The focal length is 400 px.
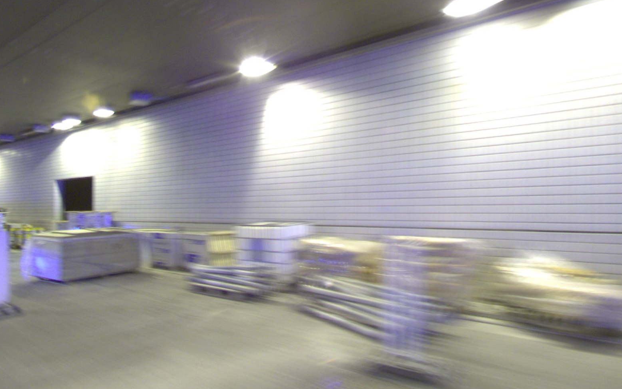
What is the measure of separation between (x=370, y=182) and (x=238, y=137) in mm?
3586

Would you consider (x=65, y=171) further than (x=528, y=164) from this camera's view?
Yes

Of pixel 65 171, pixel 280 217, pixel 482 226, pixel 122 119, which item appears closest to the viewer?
pixel 482 226

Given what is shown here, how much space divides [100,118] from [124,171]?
7.41 ft

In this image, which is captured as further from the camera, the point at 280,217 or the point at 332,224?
the point at 280,217

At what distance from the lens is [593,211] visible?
18.1 ft

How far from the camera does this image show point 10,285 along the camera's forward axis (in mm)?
7561

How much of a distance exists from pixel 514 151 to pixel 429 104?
1509 millimetres

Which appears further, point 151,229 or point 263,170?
point 151,229

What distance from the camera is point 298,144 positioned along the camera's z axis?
833 centimetres

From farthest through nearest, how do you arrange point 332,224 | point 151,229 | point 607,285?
point 151,229 > point 332,224 > point 607,285

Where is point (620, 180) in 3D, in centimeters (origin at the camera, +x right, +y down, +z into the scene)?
(393, -18, 537)

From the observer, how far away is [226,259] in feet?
28.4

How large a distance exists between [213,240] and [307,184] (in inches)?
94.7

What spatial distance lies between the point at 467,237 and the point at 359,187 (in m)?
2.06

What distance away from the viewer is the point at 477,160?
632 cm

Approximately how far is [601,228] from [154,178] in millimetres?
10087

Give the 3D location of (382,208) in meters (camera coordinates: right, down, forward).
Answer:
(1.26, 0.24, 7.22)

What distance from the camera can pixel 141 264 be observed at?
8904 millimetres

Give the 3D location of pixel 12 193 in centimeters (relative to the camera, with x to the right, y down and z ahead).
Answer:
(-1324, -5, 1686)

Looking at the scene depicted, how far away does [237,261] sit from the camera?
887 cm

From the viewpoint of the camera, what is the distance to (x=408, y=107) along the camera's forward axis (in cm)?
699

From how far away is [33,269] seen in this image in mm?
9436
